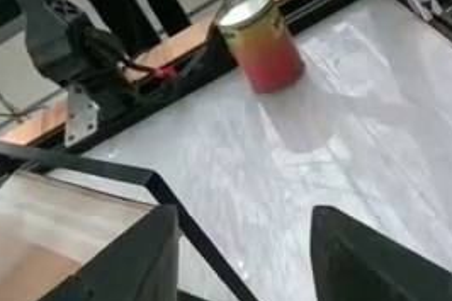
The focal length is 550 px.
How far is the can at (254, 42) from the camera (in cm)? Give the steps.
Actual span ≈ 6.3 cm
Opposite edges: (233, 54), (286, 27)
Apparent span = √((286 − 233)² + (54 − 27)²) = 59 px
Depth = focal length × actual span ÷ apparent span = 550 × 6.3 ÷ 59 = 58.7 cm
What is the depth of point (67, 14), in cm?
64.0
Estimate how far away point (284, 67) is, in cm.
60.0
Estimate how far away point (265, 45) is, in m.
0.58
